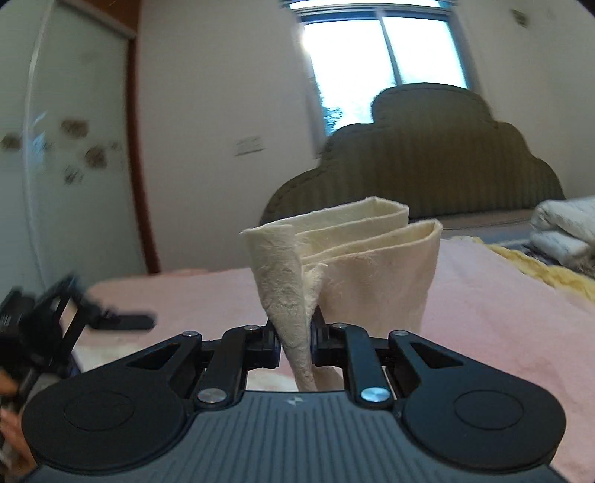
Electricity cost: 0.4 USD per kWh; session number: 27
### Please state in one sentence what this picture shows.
A black gripper holds a folded cream cloth over a bed with a pink cover in a bedroom.

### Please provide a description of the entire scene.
The view is of a bedroom in which a black gripper in the foreground grasps a folded cream cloth above a bed with a pale pink cover. Behind the bed stand a dark, scalloped headboard and a bright window, with white and yellow bedding at the right. At the left are pale door panels with flower-like decorations and part of another black device near a person's fingers.

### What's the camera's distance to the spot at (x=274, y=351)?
0.09 m

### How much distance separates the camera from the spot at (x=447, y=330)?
0.31 m

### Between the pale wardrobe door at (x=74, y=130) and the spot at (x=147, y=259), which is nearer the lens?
The pale wardrobe door at (x=74, y=130)

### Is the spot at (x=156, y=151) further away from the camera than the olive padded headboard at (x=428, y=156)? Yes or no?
Yes

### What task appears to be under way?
Folding or handling a cloth

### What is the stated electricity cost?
The stated electricity cost is 0.4 USD per kWh.

